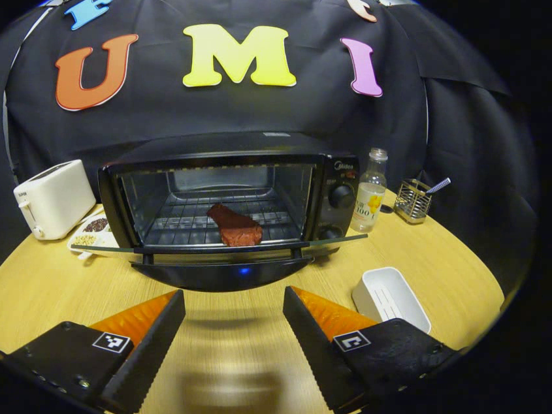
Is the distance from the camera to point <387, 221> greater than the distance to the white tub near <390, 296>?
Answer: Yes.
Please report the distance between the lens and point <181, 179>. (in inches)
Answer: 17.2in.
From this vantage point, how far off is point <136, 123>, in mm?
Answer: 443mm.
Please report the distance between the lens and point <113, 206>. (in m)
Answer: 0.209m.
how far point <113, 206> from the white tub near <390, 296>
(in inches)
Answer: 16.4in.
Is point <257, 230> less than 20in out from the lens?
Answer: Yes.
